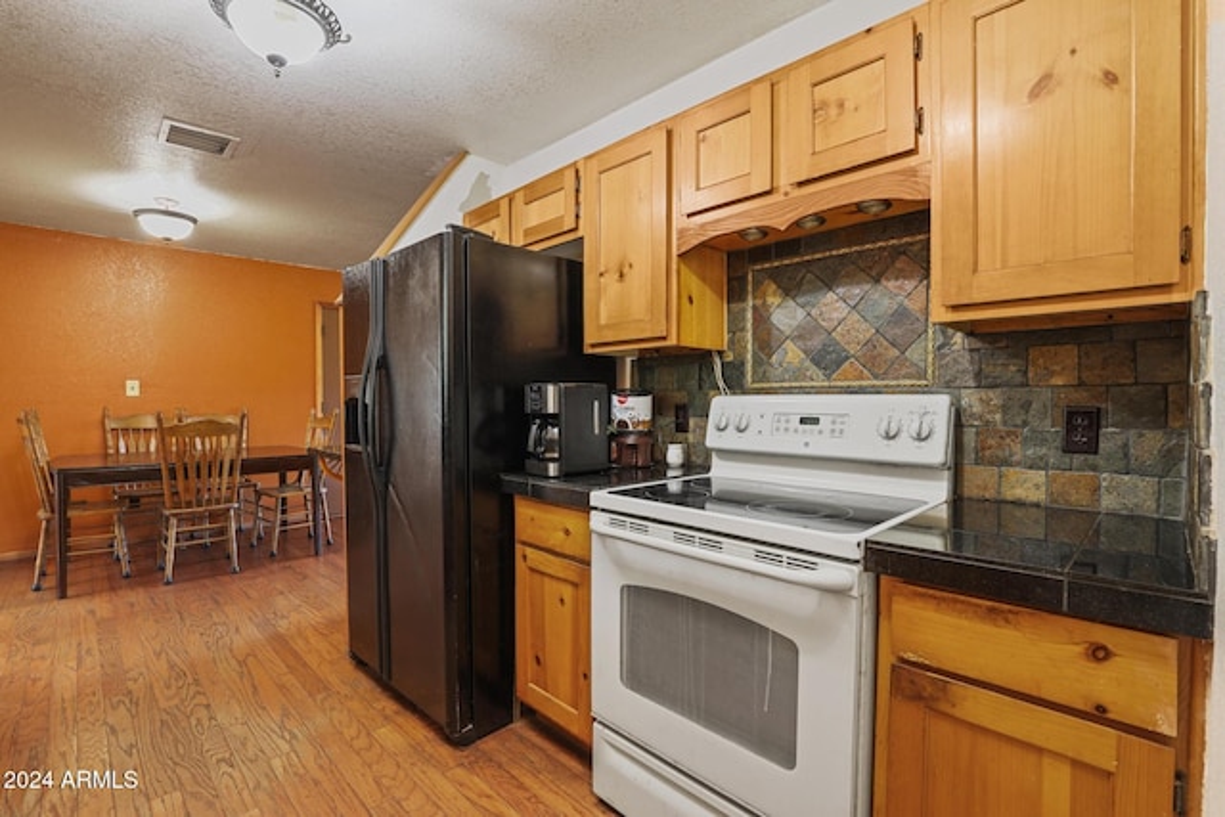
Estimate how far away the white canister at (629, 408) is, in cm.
219.9
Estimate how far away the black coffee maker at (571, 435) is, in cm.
201.0
